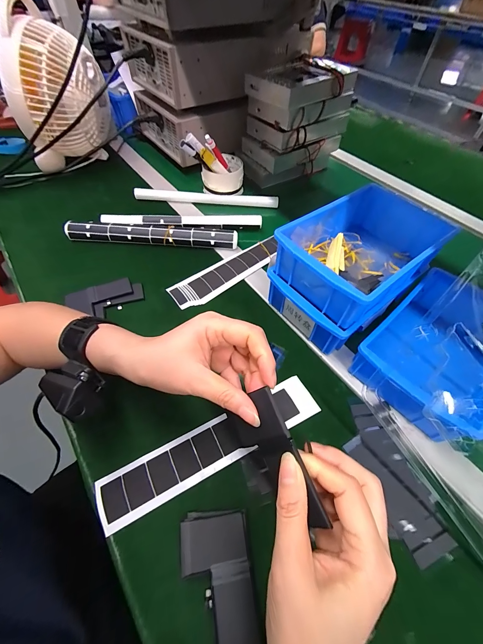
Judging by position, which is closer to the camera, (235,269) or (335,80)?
(235,269)

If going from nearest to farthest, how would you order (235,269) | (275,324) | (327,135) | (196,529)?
(196,529) < (275,324) < (235,269) < (327,135)

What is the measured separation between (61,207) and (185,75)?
0.350 m

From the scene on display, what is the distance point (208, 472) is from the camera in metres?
0.281

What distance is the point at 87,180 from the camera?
23.61 inches

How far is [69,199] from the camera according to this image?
0.566 meters

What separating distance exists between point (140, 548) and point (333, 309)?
0.306m

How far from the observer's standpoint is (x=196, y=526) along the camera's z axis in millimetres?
247

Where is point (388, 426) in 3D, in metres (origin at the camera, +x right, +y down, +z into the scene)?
(0.171, 0.122, 0.313)

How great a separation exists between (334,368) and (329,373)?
0.010m

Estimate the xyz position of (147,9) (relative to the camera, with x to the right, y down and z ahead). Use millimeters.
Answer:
(-166, -555, 477)

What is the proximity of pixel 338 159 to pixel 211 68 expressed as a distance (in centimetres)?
33.7

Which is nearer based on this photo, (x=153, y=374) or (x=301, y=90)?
(x=153, y=374)

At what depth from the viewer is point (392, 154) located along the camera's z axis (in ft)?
2.558

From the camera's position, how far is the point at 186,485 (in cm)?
27.3

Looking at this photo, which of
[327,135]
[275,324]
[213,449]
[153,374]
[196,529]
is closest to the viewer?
[153,374]

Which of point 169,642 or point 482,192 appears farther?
point 482,192

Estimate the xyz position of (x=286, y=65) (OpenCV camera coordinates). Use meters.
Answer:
(0.093, -0.533, 0.556)

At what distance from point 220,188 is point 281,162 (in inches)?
5.48

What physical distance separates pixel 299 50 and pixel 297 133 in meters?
0.196

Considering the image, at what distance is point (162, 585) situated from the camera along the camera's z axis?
0.234 meters

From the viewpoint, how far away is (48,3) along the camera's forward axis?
533 mm

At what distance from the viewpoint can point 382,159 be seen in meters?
0.797
